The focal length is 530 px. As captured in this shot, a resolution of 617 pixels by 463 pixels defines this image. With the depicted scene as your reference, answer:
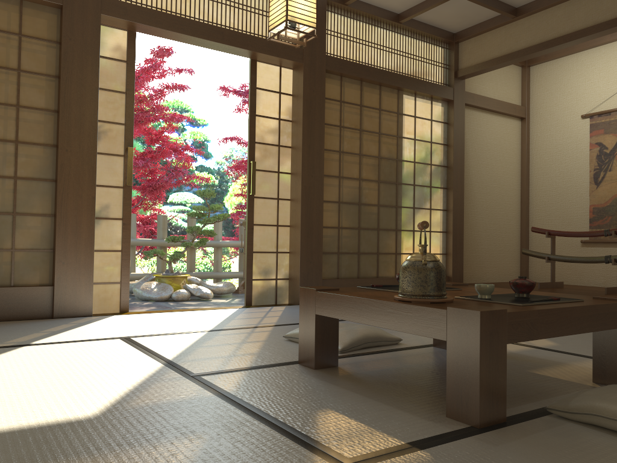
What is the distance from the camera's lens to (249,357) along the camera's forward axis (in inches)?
101

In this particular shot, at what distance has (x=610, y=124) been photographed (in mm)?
5999

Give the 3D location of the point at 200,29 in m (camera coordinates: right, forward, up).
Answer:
(-0.88, 4.38, 1.66)

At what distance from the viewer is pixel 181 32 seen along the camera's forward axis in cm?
429

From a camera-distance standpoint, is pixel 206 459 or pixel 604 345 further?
pixel 604 345

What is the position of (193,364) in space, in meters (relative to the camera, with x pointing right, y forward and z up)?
(-0.51, 2.38, -0.59)

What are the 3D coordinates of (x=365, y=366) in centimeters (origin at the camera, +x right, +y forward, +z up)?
(26, 240, -61)

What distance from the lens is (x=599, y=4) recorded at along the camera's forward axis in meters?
4.80

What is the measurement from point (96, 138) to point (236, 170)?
19.5 ft

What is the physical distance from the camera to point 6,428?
153 cm

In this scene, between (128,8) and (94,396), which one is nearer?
(94,396)

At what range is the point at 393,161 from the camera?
18.6 ft

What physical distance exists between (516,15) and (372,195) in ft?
7.63

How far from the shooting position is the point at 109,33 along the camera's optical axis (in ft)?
13.7

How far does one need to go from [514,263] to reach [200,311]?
4.30 m

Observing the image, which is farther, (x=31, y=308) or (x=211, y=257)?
(x=211, y=257)

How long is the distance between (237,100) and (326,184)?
6796mm

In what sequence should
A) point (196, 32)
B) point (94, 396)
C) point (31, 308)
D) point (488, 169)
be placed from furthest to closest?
point (488, 169) → point (196, 32) → point (31, 308) → point (94, 396)

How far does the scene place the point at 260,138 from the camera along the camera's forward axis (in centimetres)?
491

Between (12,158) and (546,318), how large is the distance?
3515 mm

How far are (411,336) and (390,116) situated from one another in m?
3.07

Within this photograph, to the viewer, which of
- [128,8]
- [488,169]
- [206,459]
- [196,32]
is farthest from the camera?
[488,169]

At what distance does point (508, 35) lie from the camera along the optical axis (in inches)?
220
